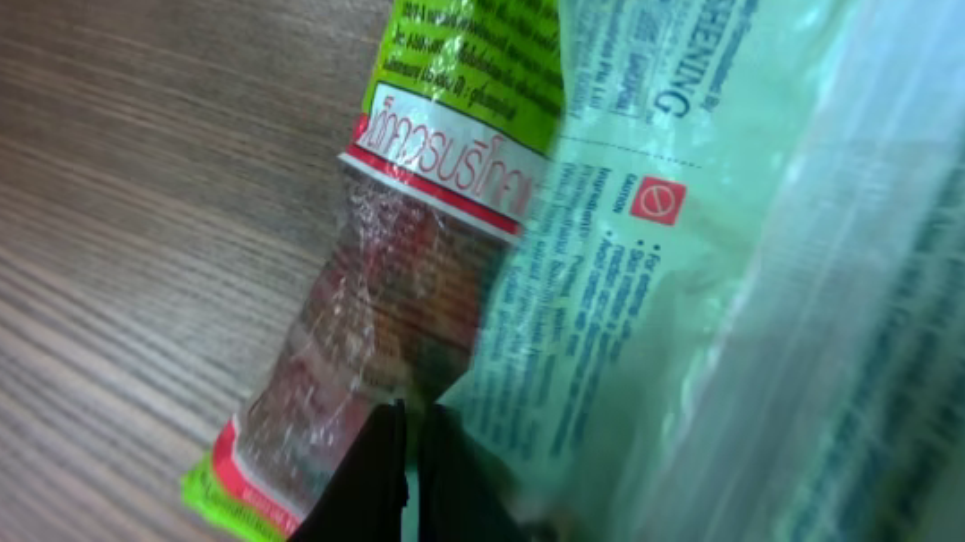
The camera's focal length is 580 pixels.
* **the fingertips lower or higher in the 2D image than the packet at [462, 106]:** Lower.
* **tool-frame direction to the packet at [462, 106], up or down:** Up.
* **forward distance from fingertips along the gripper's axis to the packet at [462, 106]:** 21 millimetres.
